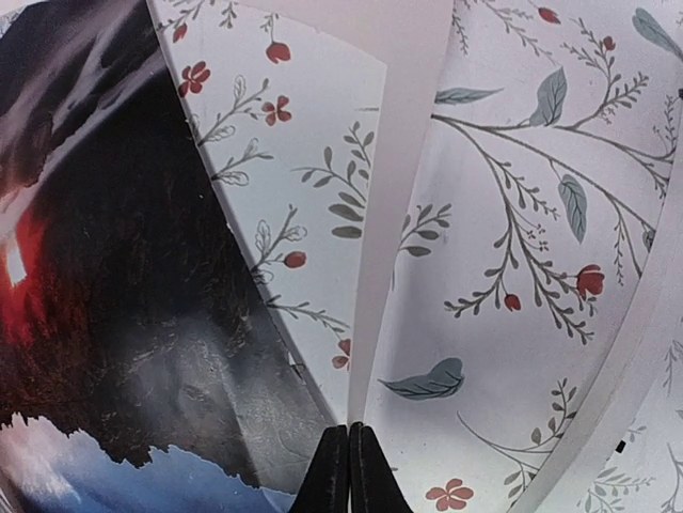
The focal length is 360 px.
Estimate how far from the lens point (635, 283) is. I need it in cm. Roughly 10.2 centimetres
Estimate depth: point (237, 345). I need it in cm. Roughly 12.6 centimetres
depth check: point (519, 440) vs point (37, 158), which is farther Point (37, 158)
Point (459, 428) is how far from the camera in cm? Roughly 11.3 centimetres
Measure the straight-line distance from point (120, 469) to point (597, 440). I need it in cm. Roughly 21.0 centimetres
Depth to point (597, 440), please. I need it in cm. Roughly 9.1 centimetres
How much distance lies between point (459, 428) and point (37, 158), point to point in cm? Roughly 24.7 centimetres
Where along the depth axis is point (120, 469), counting from the camera in cm? Roughly 13.8 centimetres
